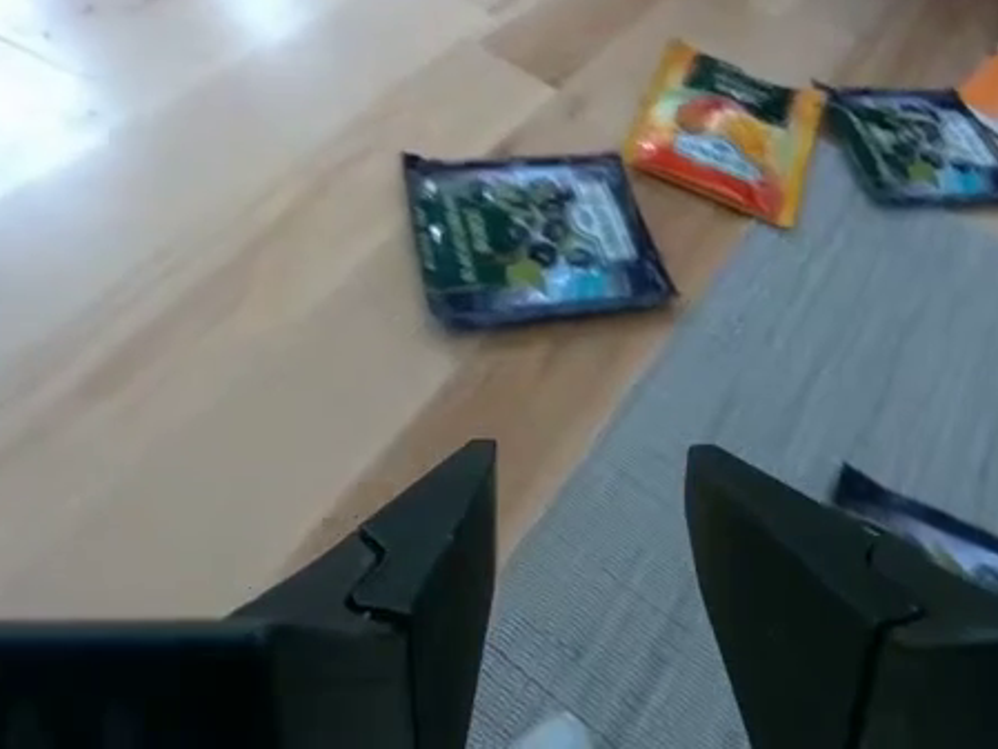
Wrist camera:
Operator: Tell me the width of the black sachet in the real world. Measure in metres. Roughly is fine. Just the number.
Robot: 0.07
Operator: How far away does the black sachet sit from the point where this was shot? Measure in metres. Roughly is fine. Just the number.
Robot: 0.22
